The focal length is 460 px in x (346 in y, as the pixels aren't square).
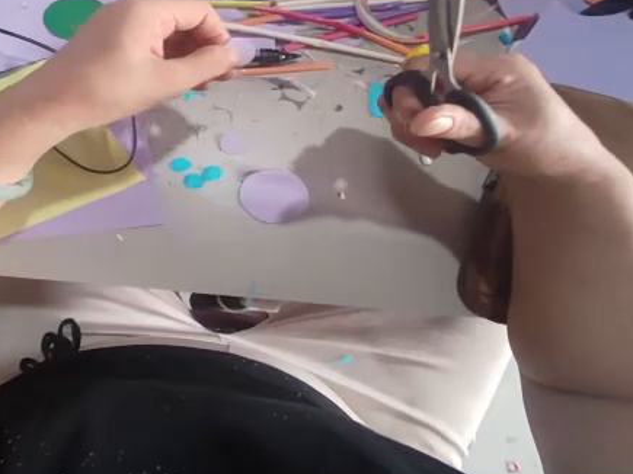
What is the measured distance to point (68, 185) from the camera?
0.290m

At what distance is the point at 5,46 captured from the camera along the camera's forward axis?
0.280 m

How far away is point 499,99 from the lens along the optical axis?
0.790 feet

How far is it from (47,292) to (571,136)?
0.454 meters

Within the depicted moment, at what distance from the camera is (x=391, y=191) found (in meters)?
0.376

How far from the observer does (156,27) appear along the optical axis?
18.6cm

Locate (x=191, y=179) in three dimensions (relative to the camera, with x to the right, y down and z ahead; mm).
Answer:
(-88, -53, 324)

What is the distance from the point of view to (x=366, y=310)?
1.841ft

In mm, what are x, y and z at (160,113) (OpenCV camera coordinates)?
(-113, -121, 320)

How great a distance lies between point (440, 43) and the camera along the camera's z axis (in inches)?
7.57

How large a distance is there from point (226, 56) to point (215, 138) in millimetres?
121

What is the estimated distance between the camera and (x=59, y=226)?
0.288m

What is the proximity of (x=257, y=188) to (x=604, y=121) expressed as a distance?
254mm

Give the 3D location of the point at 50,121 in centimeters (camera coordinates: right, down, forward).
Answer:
(-11.5, -6.4, 17.5)

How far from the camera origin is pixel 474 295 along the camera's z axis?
37.6cm
